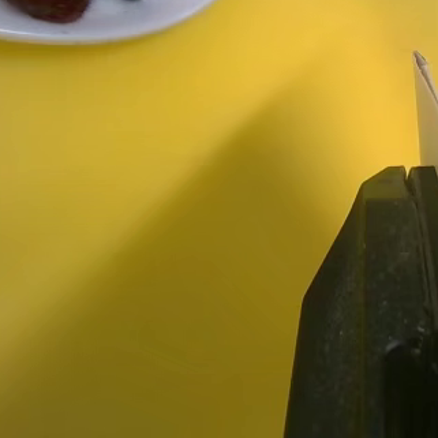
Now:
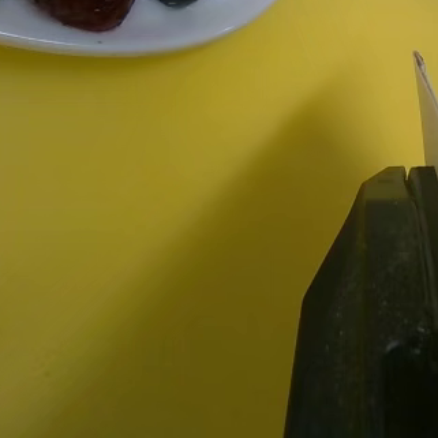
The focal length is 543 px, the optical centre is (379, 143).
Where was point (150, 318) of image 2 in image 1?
[116, 264]
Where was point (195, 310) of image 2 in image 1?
[155, 258]
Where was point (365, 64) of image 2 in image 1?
[311, 46]
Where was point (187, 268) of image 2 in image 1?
[148, 223]
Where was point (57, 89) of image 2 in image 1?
[30, 72]
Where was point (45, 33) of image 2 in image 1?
[17, 25]
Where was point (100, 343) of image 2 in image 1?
[73, 284]
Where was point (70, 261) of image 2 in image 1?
[46, 217]
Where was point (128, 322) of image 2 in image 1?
[97, 268]
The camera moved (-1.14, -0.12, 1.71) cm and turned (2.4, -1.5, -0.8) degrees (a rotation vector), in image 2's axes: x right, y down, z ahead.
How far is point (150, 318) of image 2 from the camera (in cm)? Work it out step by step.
In image 1: (116, 264)
Lens distortion: small
Without the rotation = (116, 264) rotated by (-2.4, 1.5, 0.8) degrees = (129, 283)
Disparity in y = 283 - 318 = -35 px
Pixels from centre = 283 - 143 = 140 px
Depth = (focal length × move down - pixels from centre × move ahead) / disparity = (543 × (-0.12) - 140 × 1.71) / (-35) = (-65.16 - 239.4) / (-35) = -304.56 / (-35) = 8.7 cm
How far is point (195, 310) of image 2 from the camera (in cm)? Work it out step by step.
In image 1: (155, 258)
Lens distortion: small
Without the rotation = (155, 258) rotated by (-2.4, 1.5, 0.8) degrees = (168, 278)
Disparity in y = 278 - 310 = -32 px
Pixels from centre = 278 - 143 = 135 px
Depth = (focal length × move down - pixels from centre × move ahead) / disparity = (543 × (-0.12) - 135 × 1.71) / (-32) = (-65.16 - 230.85) / (-32) = -296.01 / (-32) = 9.3 cm
